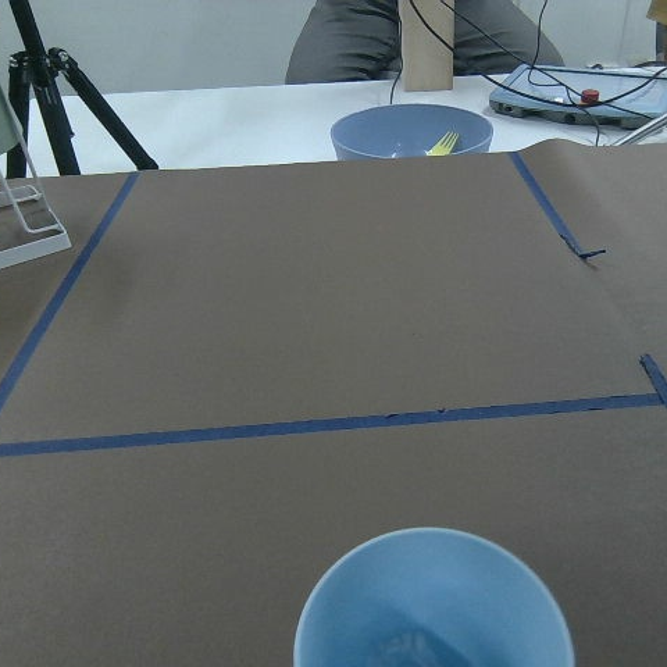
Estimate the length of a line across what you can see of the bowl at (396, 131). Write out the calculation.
Real size ≈ 19.4 cm
Opposite edges: (331, 133), (490, 127)
Size in the image = √((490 - 331)² + (133 - 127)²) = 159 px
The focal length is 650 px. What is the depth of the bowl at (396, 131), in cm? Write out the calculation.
Depth = focal length × real size / size in the image = 650 × 19.4 / 159 = 79.3 cm
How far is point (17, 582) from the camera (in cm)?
29.2
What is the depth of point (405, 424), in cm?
37.0
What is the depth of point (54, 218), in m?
0.565
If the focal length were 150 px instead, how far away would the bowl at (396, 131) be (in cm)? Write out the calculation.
Depth = focal length × real size / size in the image = 150 × 19.4 / 159 = 18.3 cm
